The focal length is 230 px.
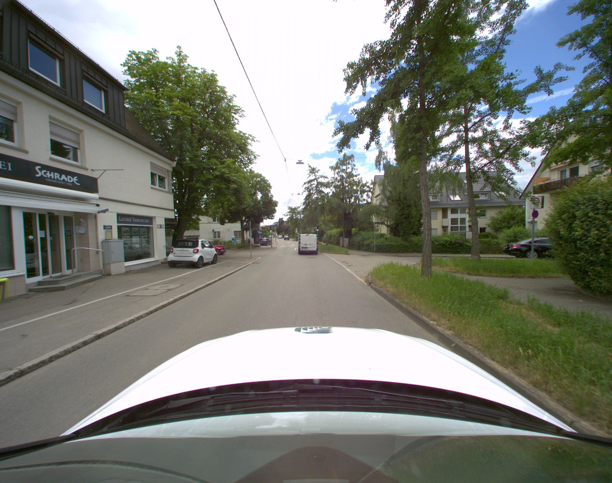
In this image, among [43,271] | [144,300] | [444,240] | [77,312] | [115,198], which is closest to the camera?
[77,312]

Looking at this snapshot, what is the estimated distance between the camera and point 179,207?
1702cm

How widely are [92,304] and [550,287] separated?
12.5 m

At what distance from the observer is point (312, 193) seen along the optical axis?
28.6 m

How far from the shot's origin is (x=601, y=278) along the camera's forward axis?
4919 millimetres

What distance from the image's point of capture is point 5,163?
645 centimetres

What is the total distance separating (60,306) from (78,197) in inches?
193

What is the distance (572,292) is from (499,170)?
15.1 feet

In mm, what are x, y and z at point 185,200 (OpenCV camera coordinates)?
(-9944, -3118, 18262)

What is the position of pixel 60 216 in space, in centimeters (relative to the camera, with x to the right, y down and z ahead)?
(-906, -84, 830)

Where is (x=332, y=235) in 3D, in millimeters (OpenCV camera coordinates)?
(3813, -816, 38903)

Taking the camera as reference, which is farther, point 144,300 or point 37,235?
point 37,235

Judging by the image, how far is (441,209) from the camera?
34915 mm

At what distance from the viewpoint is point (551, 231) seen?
6.22 meters

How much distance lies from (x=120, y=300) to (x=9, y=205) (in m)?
4.37

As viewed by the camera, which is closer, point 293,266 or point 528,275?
point 528,275

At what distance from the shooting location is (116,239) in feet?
32.9

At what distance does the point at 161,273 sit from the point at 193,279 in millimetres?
2239

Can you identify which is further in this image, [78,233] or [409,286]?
[78,233]

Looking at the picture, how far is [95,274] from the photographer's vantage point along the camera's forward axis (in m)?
9.08

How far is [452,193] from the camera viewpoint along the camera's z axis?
20.2m

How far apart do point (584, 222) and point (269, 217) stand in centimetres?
3002

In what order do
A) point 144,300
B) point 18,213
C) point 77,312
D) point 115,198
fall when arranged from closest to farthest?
point 77,312
point 144,300
point 18,213
point 115,198
